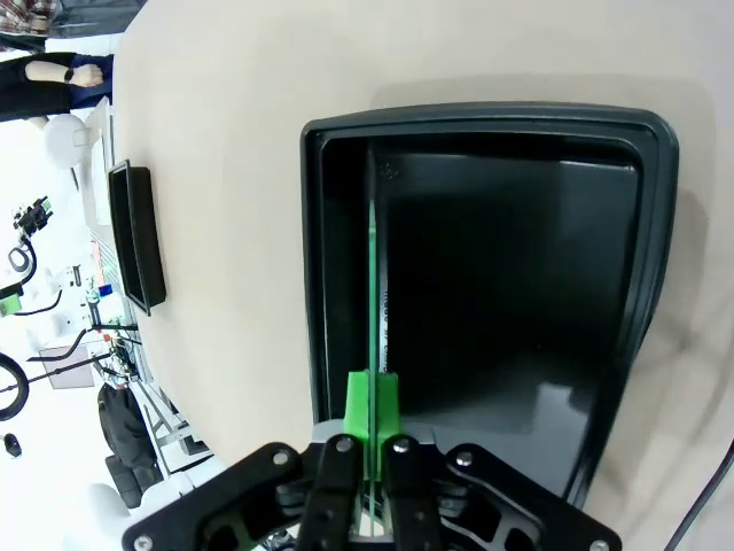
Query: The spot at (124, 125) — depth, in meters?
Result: 0.495
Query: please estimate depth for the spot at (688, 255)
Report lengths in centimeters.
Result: 9.7
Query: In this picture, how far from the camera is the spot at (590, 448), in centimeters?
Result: 10.7
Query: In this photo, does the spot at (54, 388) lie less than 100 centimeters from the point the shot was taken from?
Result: No
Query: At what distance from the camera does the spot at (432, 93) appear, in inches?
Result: 5.9
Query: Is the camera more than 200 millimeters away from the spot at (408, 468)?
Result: No
